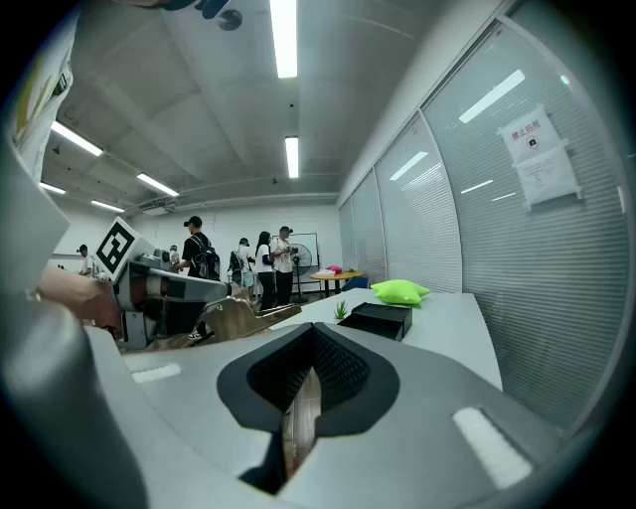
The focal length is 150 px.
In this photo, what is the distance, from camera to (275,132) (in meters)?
2.54

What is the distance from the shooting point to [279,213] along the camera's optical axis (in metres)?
4.18

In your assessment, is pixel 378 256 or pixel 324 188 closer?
pixel 378 256

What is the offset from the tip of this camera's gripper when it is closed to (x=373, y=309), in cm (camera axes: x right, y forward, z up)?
(26.5, 54.9, -22.2)

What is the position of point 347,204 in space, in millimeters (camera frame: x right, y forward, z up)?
(681, 3382, 1089)

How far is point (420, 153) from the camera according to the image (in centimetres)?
109.2

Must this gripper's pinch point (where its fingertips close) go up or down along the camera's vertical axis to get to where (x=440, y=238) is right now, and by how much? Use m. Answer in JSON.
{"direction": "up", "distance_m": 0.160}

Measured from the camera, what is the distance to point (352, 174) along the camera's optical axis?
9.238 ft

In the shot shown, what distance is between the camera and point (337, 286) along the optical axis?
2483 mm

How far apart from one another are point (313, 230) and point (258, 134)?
267.8cm

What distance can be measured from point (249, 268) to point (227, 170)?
2.77 m

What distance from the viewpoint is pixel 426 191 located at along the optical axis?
1.12 meters

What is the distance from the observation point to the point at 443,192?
945 millimetres

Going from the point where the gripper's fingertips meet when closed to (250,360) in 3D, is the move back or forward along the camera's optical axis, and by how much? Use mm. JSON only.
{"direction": "back", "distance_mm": 54}

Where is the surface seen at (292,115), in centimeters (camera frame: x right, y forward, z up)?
(-46.1, 217.3, 246.0)

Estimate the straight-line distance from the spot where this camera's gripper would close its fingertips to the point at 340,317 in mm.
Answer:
606

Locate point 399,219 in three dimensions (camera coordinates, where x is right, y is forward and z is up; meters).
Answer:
(0.935, 1.576, 0.364)

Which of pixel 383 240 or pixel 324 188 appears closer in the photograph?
pixel 383 240

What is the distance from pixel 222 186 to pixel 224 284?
4.88 metres

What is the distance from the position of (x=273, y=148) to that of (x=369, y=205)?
8.316 feet

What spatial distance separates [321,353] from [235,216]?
4861 mm

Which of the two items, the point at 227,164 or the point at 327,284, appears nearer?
the point at 327,284

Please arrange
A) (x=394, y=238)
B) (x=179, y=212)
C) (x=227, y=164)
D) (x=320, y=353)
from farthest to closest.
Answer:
(x=179, y=212) → (x=227, y=164) → (x=394, y=238) → (x=320, y=353)

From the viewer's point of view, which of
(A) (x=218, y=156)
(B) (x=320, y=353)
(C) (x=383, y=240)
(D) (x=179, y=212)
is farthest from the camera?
(D) (x=179, y=212)

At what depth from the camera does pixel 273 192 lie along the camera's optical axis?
3.93 m

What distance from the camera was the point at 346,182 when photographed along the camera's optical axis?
3224 millimetres

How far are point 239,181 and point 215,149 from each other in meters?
1.05
